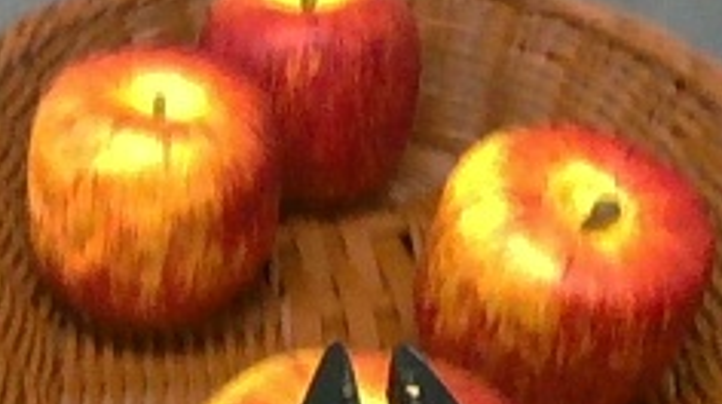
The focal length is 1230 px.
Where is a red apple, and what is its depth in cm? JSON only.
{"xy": [151, 157], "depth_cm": 29.6}
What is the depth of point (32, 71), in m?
0.37
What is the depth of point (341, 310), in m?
0.34
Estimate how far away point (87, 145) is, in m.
0.30
